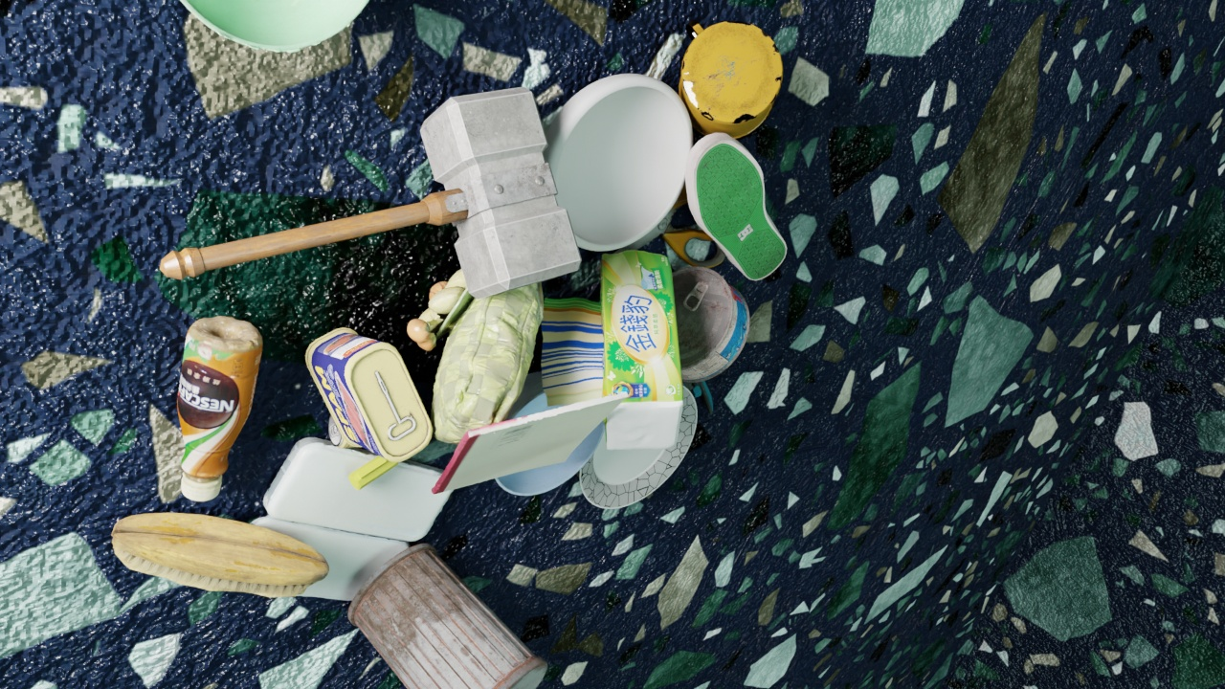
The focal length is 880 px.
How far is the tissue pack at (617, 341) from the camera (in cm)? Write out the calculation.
Opposite edges: (612, 253), (613, 450)
True span ≈ 20.9 cm
Span in the image = √((613 − 612)² + (450 − 253)²) = 197 px
Depth = focal length × true span / span in the image = 880 × 20.9 / 197 = 93.4 cm
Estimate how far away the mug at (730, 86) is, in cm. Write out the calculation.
Opposite edges: (734, 22), (734, 138)
True span ≈ 11.5 cm
Span in the image = 138 − 22 = 116 px
Depth = focal length × true span / span in the image = 880 × 11.5 / 116 = 87.2 cm
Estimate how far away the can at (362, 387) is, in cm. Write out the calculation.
Opposite edges: (339, 327), (401, 462)
True span ≈ 13.5 cm
Span in the image = √((401 − 339)² + (462 − 327)²) = 149 px
Depth = focal length × true span / span in the image = 880 × 13.5 / 149 = 79.7 cm
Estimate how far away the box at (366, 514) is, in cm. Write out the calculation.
Opposite edges: (302, 595), (440, 474)
True span ≈ 19.5 cm
Span in the image = √((440 − 302)² + (595 − 474)²) = 184 px
Depth = focal length × true span / span in the image = 880 × 19.5 / 184 = 93.3 cm
